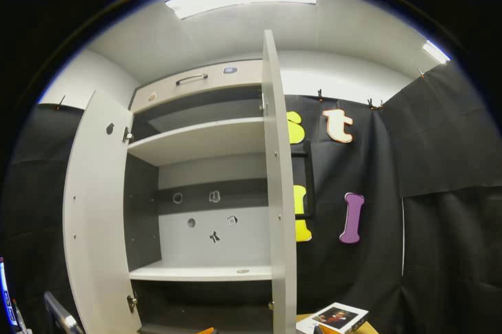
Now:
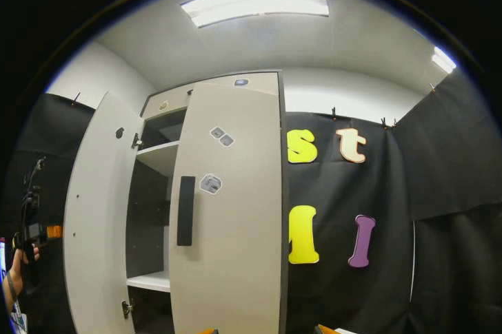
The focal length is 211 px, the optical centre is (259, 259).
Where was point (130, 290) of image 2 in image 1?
[133, 283]
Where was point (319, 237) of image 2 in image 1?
[310, 216]
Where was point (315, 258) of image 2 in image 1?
[308, 236]
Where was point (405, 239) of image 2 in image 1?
[394, 216]
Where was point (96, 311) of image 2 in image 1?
[104, 309]
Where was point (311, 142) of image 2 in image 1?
[298, 124]
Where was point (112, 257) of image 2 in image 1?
[113, 254]
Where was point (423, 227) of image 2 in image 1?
[411, 204]
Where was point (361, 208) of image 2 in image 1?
[350, 186]
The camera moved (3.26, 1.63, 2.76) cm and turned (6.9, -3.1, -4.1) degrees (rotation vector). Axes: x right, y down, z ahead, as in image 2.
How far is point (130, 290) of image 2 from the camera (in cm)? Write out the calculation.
In image 1: (133, 283)
Lens distortion: too large to triangulate
Depth ≈ 63.2 cm
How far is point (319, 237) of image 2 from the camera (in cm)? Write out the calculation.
In image 1: (310, 216)
Lens distortion: too large to triangulate
Depth ≈ 98.5 cm
